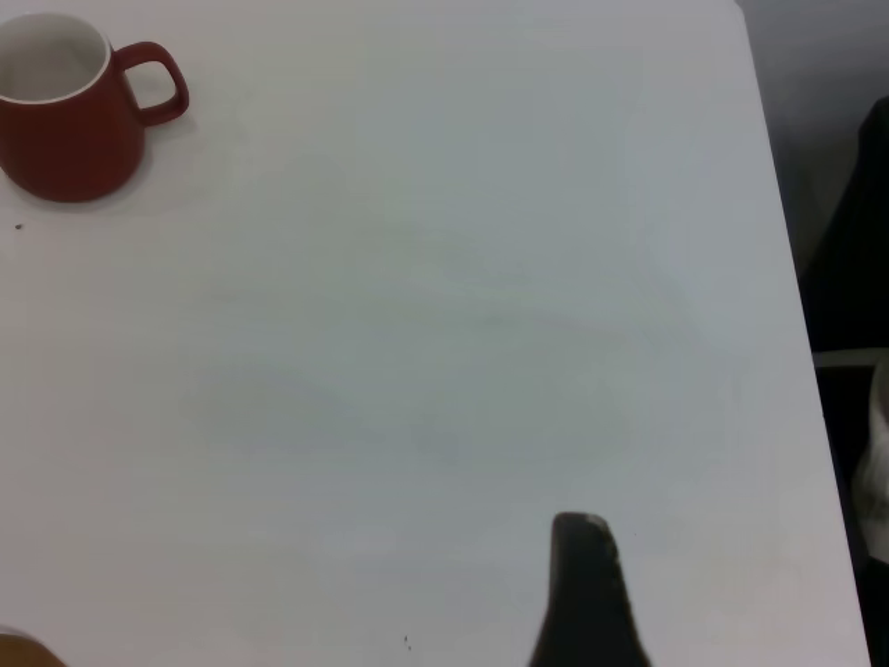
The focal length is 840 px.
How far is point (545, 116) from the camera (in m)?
0.625
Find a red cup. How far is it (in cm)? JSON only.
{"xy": [72, 118], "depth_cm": 48.7}
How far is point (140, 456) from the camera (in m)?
0.476
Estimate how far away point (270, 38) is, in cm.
64.1
